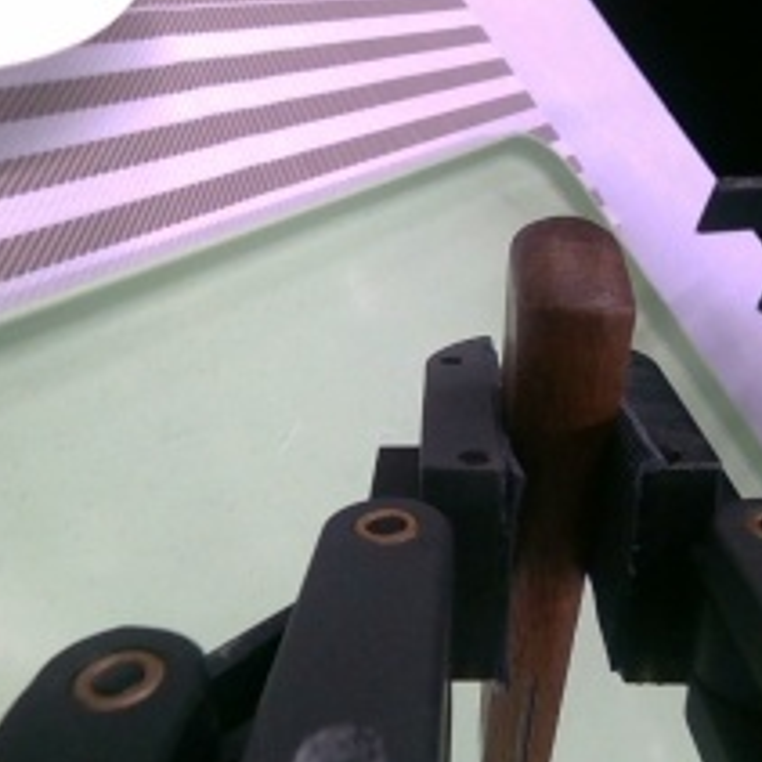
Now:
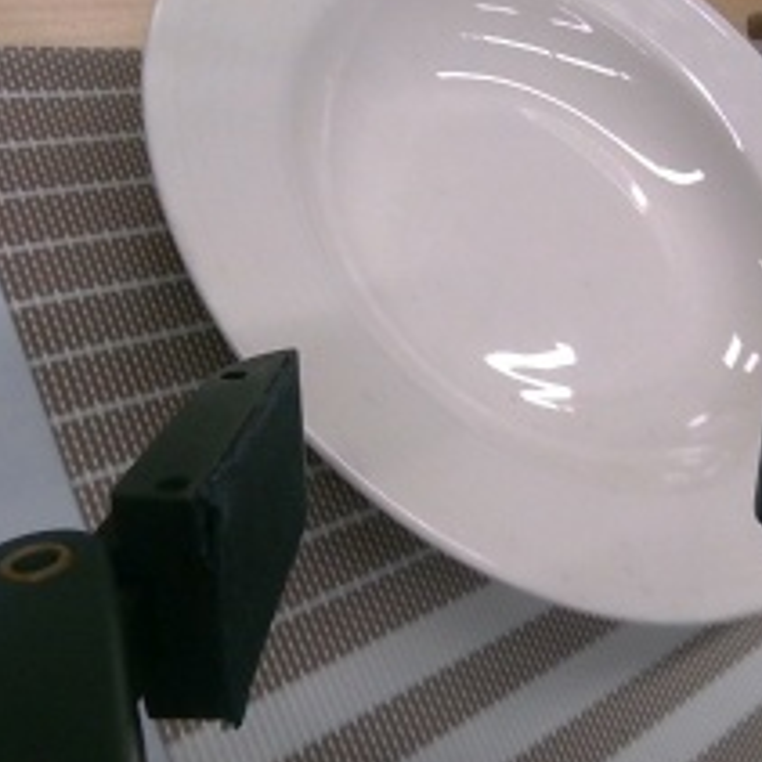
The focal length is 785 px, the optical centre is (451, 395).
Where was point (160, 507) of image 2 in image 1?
on the gripper
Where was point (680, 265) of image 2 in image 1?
out of view
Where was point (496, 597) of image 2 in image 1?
out of view
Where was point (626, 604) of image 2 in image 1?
out of view
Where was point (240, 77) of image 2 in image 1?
out of view
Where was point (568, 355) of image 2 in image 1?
out of view
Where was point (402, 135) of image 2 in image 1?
out of view
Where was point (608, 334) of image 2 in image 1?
out of view
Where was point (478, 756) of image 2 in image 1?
out of view
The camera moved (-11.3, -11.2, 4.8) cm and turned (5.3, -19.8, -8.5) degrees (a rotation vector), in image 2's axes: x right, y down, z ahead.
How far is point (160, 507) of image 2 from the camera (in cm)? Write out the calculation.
Same point in image 1: it moves with the camera, so can't triangulate
Estimated depth ≈ 6.8 cm
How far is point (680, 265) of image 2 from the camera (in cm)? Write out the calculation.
Same point in image 1: out of view, so can't triangulate
Estimated depth ≈ 23.9 cm
